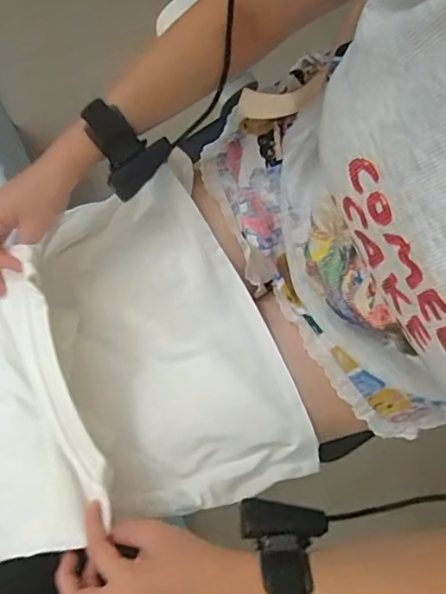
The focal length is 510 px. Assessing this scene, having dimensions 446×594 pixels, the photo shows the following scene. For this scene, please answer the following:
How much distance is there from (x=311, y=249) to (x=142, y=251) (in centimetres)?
18.7

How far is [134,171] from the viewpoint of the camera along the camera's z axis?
0.49 m

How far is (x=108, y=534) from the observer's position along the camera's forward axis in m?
0.43

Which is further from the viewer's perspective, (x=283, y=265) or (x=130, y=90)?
(x=283, y=265)

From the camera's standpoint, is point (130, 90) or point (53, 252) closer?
point (130, 90)

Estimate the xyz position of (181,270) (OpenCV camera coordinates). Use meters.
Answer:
(-0.048, -0.030, 0.554)

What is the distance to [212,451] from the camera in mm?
551

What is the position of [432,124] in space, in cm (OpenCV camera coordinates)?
(9.7, -8.1, 25.0)

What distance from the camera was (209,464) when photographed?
21.63 inches

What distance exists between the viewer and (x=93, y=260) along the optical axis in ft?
1.82

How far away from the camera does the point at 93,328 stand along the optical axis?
548 mm

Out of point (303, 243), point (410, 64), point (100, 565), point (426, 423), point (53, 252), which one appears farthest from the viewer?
point (426, 423)

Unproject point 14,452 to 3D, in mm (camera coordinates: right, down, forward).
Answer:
(-190, 141, 450)

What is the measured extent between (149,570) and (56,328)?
25.3cm

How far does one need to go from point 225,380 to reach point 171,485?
12.0cm

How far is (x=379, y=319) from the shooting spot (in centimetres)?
40.0

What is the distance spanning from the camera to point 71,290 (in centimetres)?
54.7

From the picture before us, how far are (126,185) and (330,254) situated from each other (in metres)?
0.20

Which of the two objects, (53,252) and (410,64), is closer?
(410,64)

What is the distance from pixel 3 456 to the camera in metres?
0.45

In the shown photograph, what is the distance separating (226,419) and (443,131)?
0.38m

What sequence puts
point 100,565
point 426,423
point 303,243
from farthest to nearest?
1. point 426,423
2. point 303,243
3. point 100,565

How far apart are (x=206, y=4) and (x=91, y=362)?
36.9 cm
